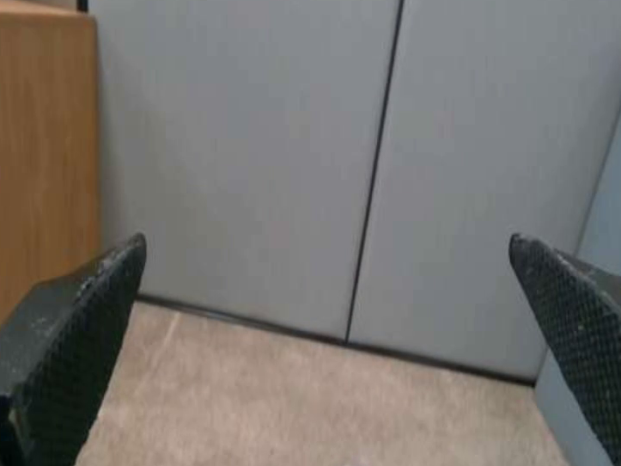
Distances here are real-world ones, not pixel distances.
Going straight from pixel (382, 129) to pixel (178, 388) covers 509 mm.
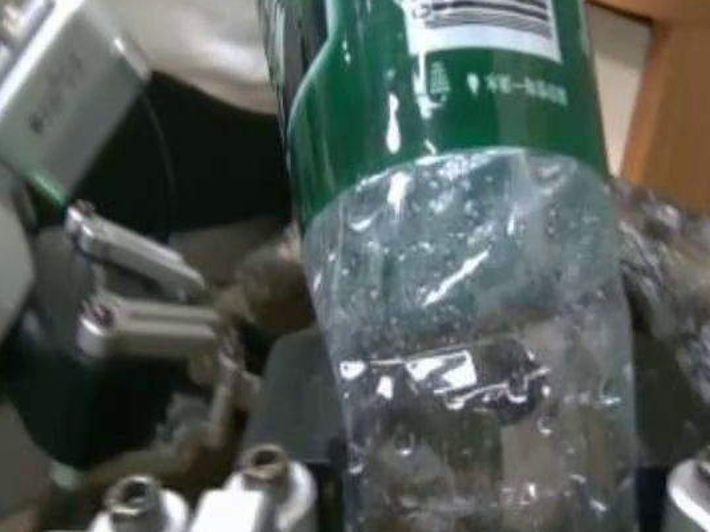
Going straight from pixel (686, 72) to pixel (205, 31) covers 400 mm.
